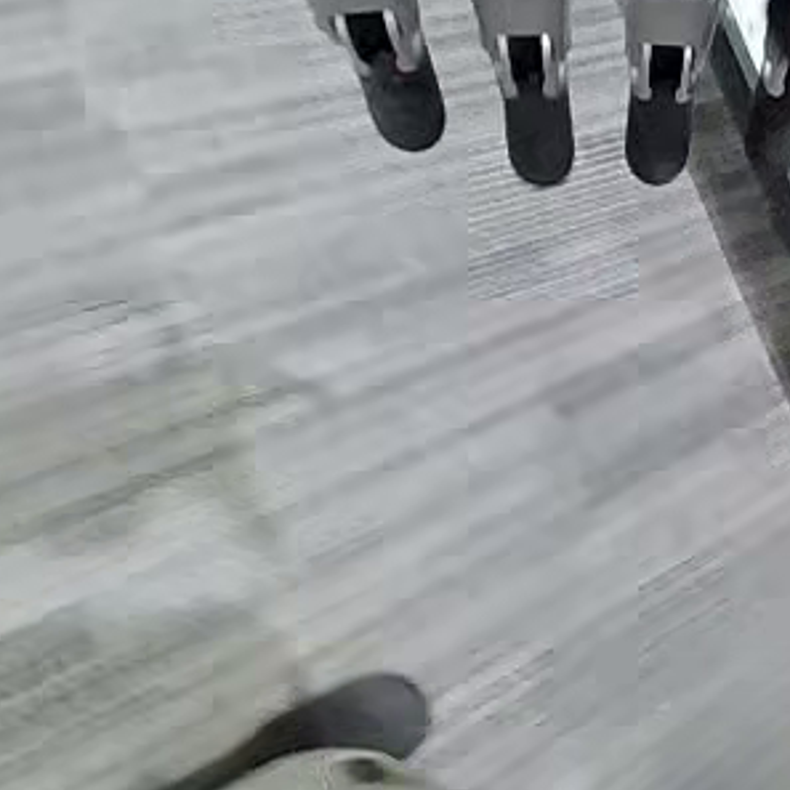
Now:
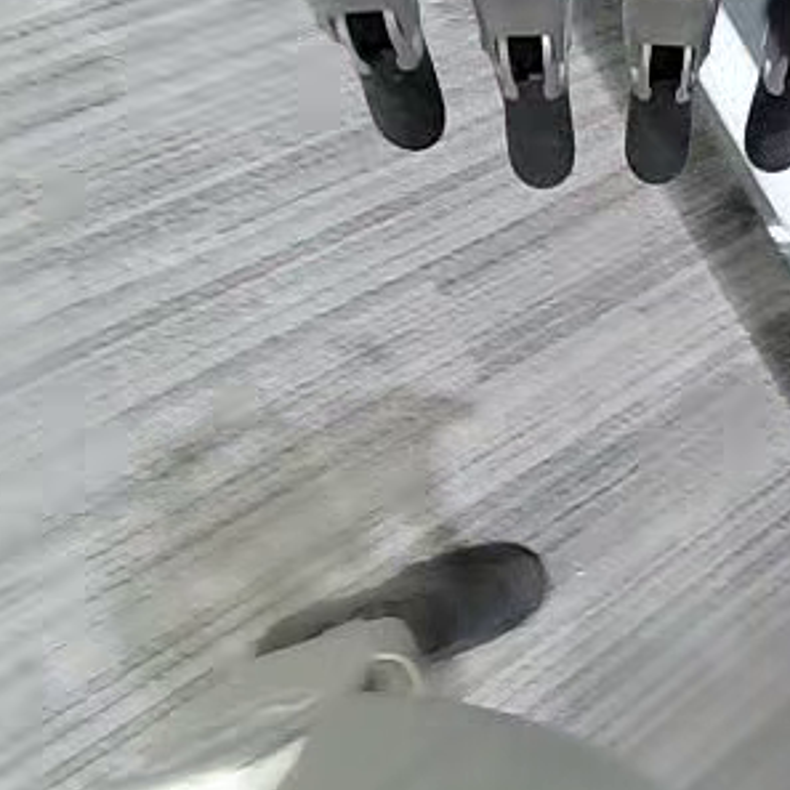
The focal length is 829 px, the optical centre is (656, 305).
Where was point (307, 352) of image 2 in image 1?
[528, 478]
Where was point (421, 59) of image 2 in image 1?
on the gripper
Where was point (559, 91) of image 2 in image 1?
on the gripper
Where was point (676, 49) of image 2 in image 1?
on the gripper
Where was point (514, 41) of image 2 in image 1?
on the gripper
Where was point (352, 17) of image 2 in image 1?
on the gripper
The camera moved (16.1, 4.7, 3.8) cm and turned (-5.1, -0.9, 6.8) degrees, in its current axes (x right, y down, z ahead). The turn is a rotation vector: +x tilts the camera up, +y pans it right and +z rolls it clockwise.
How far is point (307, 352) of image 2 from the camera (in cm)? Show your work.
Same point in image 1: (528, 478)
Lens distortion: small
Corrected for the turn = (528, 478) rotated by (5.1, 0.9, -6.8) degrees = (560, 415)
Shift in x = 560 - 307 = 253 px
Pixels from centre = 560 - 656 = -96 px
Depth = (focal length * move right - pixels from centre * move ahead) / shift = (829 * 16.1 - (-96) * 3.8) / 253 = (13346.9 - (-364.8)) / 253 = 13711.7 / 253 = 54.2 cm
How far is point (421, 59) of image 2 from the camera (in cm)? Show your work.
Same point in image 1: it moves with the camera, so can't triangulate
Depth by eye ~ 15.5 cm
